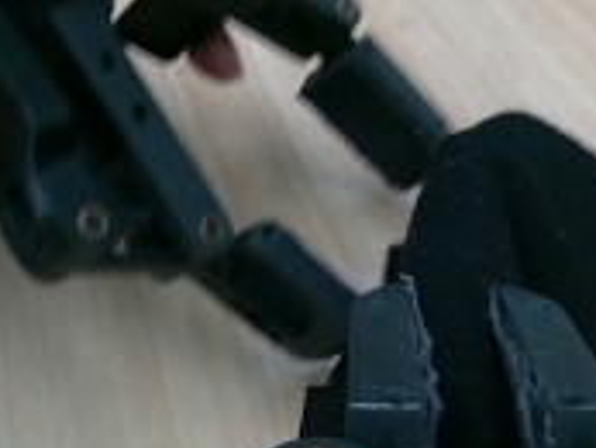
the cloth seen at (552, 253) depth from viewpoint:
117 millimeters.
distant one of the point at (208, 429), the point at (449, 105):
The point at (449, 105).
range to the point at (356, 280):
192 millimeters.
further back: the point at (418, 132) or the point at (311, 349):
The point at (418, 132).
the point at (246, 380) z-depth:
174 millimeters.
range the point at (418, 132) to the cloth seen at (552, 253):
77 millimeters.
